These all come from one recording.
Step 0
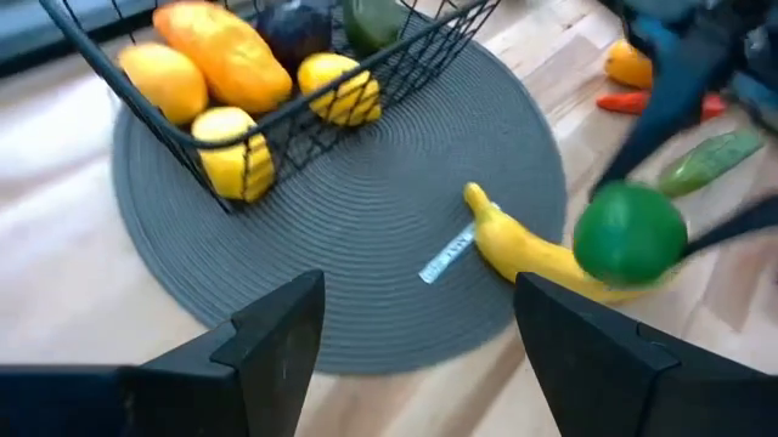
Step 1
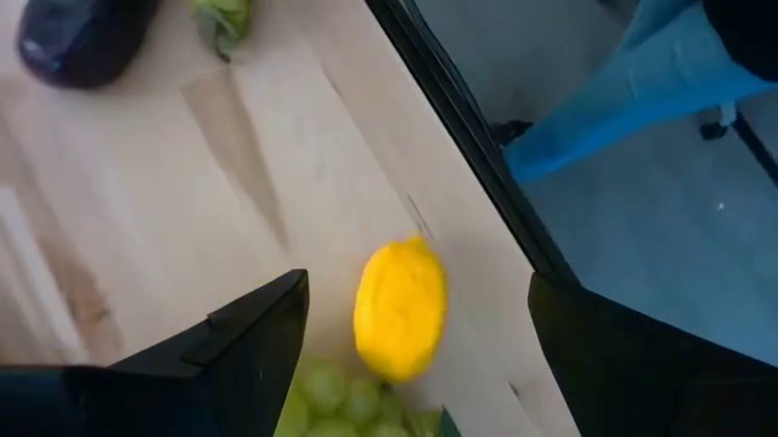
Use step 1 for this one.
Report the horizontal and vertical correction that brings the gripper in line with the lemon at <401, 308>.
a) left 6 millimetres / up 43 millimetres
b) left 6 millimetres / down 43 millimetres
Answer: b) left 6 millimetres / down 43 millimetres
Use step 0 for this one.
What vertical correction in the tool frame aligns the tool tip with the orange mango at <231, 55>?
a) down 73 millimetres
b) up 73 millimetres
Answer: b) up 73 millimetres
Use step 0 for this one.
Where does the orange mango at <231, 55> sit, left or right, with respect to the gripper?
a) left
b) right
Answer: a) left
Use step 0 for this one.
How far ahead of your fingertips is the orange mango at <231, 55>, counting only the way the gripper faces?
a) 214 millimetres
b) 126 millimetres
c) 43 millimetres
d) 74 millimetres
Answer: a) 214 millimetres
